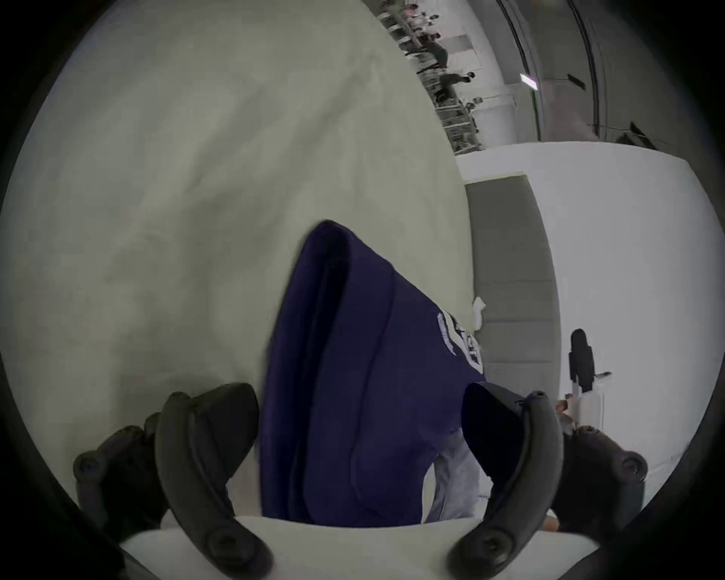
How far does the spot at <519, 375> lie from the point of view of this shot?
I'd estimate 62.3 centimetres.
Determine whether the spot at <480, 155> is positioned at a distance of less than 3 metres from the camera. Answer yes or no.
Yes.
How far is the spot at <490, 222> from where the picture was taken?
It's about 88.3 centimetres away.
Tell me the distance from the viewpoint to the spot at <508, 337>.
I'd estimate 69.8 centimetres.
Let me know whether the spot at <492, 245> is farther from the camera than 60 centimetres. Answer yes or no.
Yes.
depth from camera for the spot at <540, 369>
Roughly 58.4 centimetres from the viewpoint.
